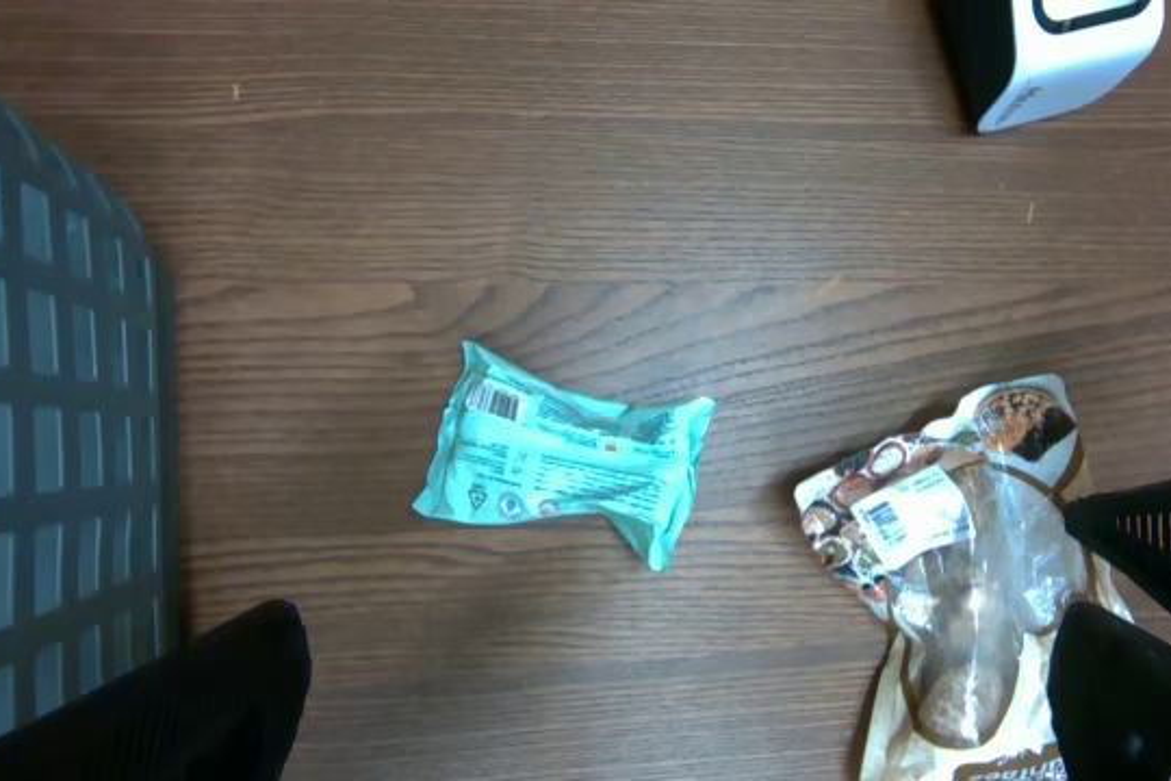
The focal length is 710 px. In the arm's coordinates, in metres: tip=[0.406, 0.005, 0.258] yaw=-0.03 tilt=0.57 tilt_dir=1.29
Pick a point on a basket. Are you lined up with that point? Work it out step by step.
Basket: at (59, 434)
Where the gripper would land: (584, 513)
Offset right in the image ≈ -0.180 m
Offset up in the image ≈ 0.031 m
Image right, in the arm's axes = (cos(yaw), sin(yaw)) = (cos(-0.03), sin(-0.03)) = (1.000, -0.030)
Image up, in the arm's axes = (-sin(yaw), cos(yaw)) = (0.030, 1.000)
Move = offset right * image right + offset up * image up = -0.180 * (1.000, -0.030) + 0.031 * (0.030, 1.000) = (-0.179, 0.036) m
Target = tip + move = (0.406, 0.005) + (-0.179, 0.036) = (0.227, 0.041) m
Length of the move = sqrt((-0.179)^2 + 0.036^2) = 0.183 m
Lined up (within 0.02 m)? 0.183 >= 0.02, so no
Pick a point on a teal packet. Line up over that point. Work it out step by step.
Teal packet: at (562, 450)
Where the gripper would land: (584, 513)
Offset right in the image ≈ -0.011 m
Offset up in the image ≈ 0.030 m
Image right, in the arm's axes = (cos(yaw), sin(yaw)) = (cos(-0.03), sin(-0.03)) = (1.000, -0.030)
Image up, in the arm's axes = (-sin(yaw), cos(yaw)) = (0.030, 1.000)
Move = offset right * image right + offset up * image up = -0.011 * (1.000, -0.030) + 0.030 * (0.030, 1.000) = (-0.010, 0.030) m
Target = tip + move = (0.406, 0.005) + (-0.010, 0.030) = (0.396, 0.035) m
Length of the move = sqrt((-0.010)^2 + 0.030^2) = 0.032 m
Lined up before the move (within 0.02 m)? 0.032 >= 0.02, so no
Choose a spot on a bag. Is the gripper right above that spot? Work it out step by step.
Bag: at (959, 575)
Where the gripper would land: (584, 513)
Offset right in the image ≈ 0.196 m
Offset up in the image ≈ -0.033 m
Image right, in the arm's axes = (cos(yaw), sin(yaw)) = (cos(-0.03), sin(-0.03)) = (1.000, -0.030)
Image up, in the arm's axes = (-sin(yaw), cos(yaw)) = (0.030, 1.000)
Move = offset right * image right + offset up * image up = 0.196 * (1.000, -0.030) + (-0.033) * (0.030, 1.000) = (0.195, -0.039) m
Target = tip + move = (0.406, 0.005) + (0.195, -0.039) = (0.601, -0.034) m
Length of the move = sqrt(0.195^2 + (-0.039)^2) = 0.199 m
Lined up (within 0.02 m)? 0.199 >= 0.02, so no
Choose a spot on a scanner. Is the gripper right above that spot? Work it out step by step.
Scanner: at (1050, 44)
Where the gripper would land: (584, 513)
Offset right in the image ≈ 0.223 m
Offset up in the image ≈ 0.234 m
Image right, in the arm's axes = (cos(yaw), sin(yaw)) = (cos(-0.03), sin(-0.03)) = (1.000, -0.030)
Image up, in the arm's axes = (-sin(yaw), cos(yaw)) = (0.030, 1.000)
Move = offset right * image right + offset up * image up = 0.223 * (1.000, -0.030) + 0.234 * (0.030, 1.000) = (0.230, 0.227) m
Target = tip + move = (0.406, 0.005) + (0.230, 0.227) = (0.636, 0.232) m
Length of the move = sqrt(0.230^2 + 0.227^2) = 0.323 m
Lined up (within 0.02 m)? 0.323 >= 0.02, so no
